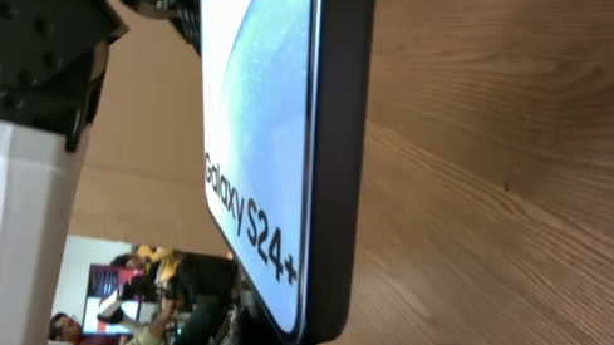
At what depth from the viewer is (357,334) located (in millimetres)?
581

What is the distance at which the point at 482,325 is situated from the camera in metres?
0.40

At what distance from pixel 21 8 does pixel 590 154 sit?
39.5cm

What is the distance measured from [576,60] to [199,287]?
314.6 centimetres

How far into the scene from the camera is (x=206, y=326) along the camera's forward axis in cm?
188.0

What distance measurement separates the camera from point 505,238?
396mm

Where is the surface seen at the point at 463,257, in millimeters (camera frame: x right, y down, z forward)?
(164, 90, 436)

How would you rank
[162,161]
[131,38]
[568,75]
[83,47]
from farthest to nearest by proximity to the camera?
[162,161], [131,38], [568,75], [83,47]

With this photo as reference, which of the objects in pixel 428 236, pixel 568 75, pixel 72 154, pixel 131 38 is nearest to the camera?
pixel 72 154

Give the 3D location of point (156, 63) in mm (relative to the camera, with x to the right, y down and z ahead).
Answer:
(-279, -202, 739)

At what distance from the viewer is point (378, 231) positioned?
1.915 feet

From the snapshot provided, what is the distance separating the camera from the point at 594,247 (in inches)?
12.78

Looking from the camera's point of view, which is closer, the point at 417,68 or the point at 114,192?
the point at 417,68

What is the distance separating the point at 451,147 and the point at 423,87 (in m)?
0.11

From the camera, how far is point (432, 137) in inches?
20.50

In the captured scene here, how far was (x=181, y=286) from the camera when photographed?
10.302 feet

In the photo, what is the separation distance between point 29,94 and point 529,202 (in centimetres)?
39.2

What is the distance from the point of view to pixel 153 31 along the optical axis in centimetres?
72.7

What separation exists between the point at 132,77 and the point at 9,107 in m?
0.60

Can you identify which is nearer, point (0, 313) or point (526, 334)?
point (0, 313)

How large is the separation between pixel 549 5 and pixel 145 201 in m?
0.70

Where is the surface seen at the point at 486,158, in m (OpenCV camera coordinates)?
(0.186, -0.014, 0.438)

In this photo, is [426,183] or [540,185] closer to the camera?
[540,185]
